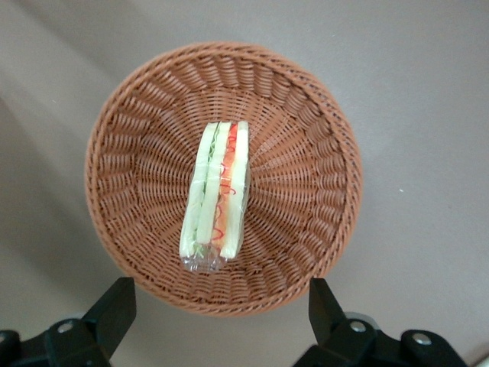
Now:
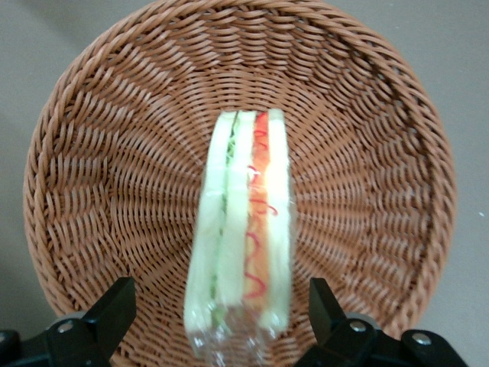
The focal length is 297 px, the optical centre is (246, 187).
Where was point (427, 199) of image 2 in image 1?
[344, 182]
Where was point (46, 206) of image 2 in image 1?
[99, 188]
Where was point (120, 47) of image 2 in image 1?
[139, 85]
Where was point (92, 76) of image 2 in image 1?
[123, 104]
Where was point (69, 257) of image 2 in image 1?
[114, 219]
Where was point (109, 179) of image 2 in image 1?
[136, 168]
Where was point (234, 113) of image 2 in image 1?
[216, 124]
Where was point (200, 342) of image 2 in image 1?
[187, 261]
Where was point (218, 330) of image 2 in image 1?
[196, 256]
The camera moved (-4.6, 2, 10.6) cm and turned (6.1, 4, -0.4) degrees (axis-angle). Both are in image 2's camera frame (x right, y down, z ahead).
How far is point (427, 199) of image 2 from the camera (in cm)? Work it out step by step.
Match in image 1: (344, 182)
Lens distortion: small
Without the rotation = (344, 182) rotated by (-6.1, -4, 0.4) degrees = (322, 214)
Parallax in x = 322 - 427 = -105 px
Pixels from centre = 322 - 246 = 76 px
Depth = (focal length · move right - pixels from centre · move ahead) / parallax = (297 · (-4.6) - 76 · 10.6) / (-105) = (-1366.2 - 805.6) / (-105) = -2171.8 / (-105) = 20.7 cm
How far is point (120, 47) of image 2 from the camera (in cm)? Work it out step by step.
Match in image 1: (139, 85)
Lens distortion: small
Without the rotation = (139, 85) rotated by (-6.1, -4, 0.4) degrees = (119, 116)
Parallax in y = 116 - 47 = 69 px
Pixels from centre = 116 - 187 = -71 px
Depth = (focal length · move down - pixels from centre · move ahead) / parallax = (297 · 2 - (-71) · 10.6) / 69 = (594 - (-752.6)) / 69 = 1346.6 / 69 = 19.5 cm
